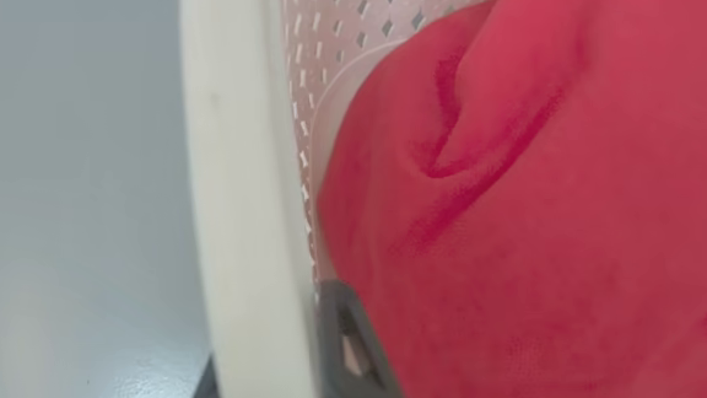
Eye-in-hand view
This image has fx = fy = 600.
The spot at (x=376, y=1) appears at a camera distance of 0.196m.
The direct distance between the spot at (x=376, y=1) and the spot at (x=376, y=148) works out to 0.049m.
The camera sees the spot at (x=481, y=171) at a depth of 0.173m.
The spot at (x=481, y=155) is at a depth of 0.177m.
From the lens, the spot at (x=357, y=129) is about 0.191m away.
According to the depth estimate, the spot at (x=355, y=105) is 0.197m from the camera.
